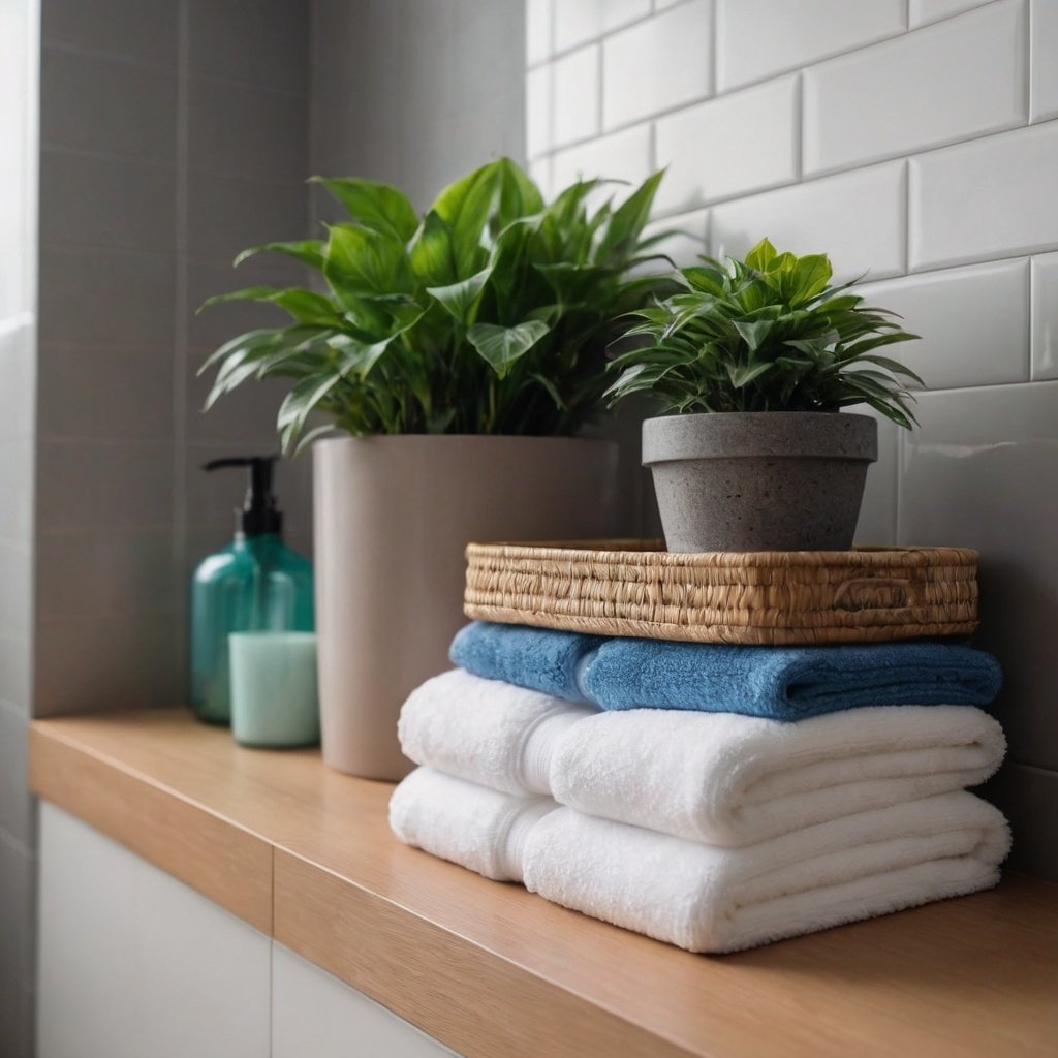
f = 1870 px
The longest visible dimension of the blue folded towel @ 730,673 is 29 centimetres.
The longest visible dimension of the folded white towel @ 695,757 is 30 centimetres.
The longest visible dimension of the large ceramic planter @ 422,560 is 24 centimetres.
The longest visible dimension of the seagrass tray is 27 centimetres.
